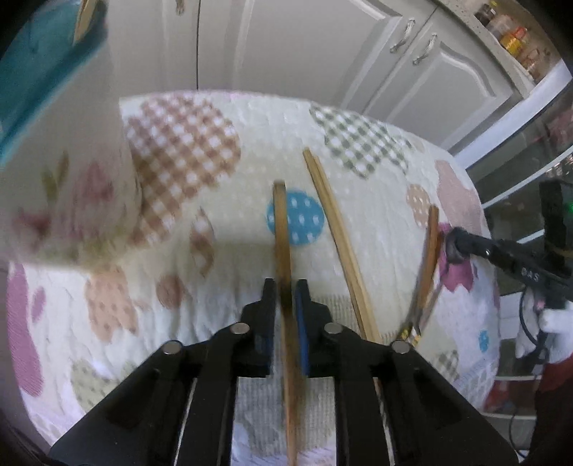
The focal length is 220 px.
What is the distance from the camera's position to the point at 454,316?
0.161 metres

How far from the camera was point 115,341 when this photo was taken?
98 mm

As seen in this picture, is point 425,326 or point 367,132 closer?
point 425,326

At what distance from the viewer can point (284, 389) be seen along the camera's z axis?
4.49 inches

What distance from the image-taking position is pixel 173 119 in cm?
15.5

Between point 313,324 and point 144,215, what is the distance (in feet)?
0.411

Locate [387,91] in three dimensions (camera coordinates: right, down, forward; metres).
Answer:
(0.271, -0.373, 0.440)

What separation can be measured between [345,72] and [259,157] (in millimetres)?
429

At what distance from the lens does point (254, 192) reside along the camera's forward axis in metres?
0.152

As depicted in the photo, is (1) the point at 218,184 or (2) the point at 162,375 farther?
(1) the point at 218,184

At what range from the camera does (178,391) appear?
0.170 ft

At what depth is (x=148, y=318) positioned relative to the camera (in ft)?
0.359

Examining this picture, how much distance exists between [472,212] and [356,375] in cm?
30.2

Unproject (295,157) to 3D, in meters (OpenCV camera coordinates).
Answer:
(0.009, -0.061, 0.170)

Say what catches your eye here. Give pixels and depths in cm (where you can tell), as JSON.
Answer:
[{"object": "floral utensil holder", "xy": [61, 186]}, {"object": "wooden chopstick", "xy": [281, 229], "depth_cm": 14.5}]

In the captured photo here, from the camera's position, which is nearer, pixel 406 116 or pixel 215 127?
pixel 215 127

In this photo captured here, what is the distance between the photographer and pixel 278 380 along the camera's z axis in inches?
4.56

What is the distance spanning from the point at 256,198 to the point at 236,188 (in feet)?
0.052
